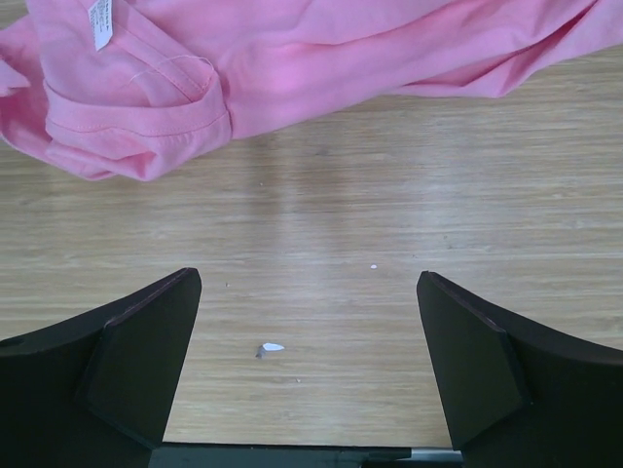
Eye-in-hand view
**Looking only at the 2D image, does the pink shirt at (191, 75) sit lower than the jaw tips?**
no

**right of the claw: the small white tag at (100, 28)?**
no

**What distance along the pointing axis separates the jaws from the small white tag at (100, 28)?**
15.7 cm

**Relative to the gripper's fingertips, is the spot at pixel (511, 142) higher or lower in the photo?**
higher

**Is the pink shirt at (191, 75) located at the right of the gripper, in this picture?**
no

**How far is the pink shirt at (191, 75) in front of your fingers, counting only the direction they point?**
13.7 cm

